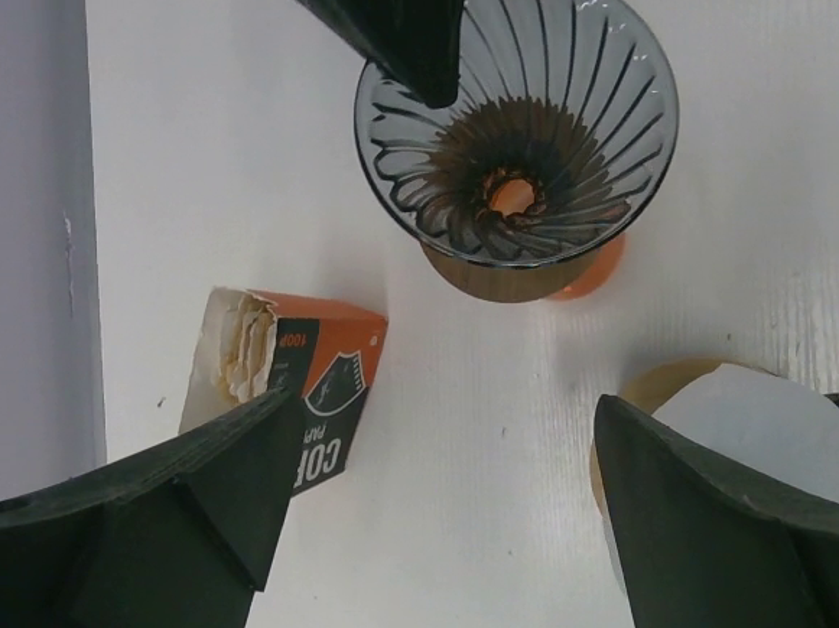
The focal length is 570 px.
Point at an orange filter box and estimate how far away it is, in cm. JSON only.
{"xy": [293, 378], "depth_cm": 35.4}
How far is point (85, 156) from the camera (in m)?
0.543
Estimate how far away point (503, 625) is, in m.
0.425
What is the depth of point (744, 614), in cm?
6.8
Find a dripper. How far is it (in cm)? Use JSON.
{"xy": [516, 132], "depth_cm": 25.1}
